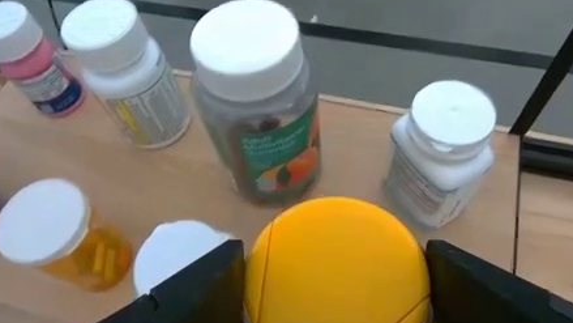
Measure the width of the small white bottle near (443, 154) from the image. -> 2 in
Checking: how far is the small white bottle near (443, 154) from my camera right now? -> 8 in
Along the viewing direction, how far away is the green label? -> 9 in
